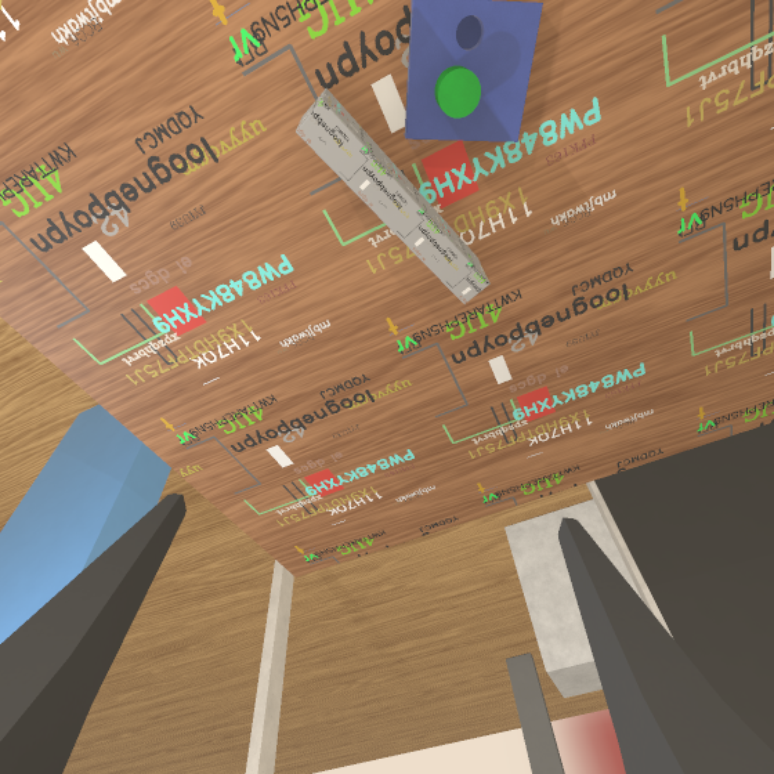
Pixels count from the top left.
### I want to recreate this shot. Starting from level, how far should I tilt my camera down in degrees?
52

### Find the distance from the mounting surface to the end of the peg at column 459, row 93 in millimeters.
20

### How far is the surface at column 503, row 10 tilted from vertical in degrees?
90

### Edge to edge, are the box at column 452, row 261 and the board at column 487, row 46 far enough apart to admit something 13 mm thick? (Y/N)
Y

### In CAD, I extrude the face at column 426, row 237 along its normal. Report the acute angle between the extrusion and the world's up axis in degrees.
0

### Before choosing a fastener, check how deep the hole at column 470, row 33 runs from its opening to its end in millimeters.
11

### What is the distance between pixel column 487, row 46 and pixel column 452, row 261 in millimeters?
159

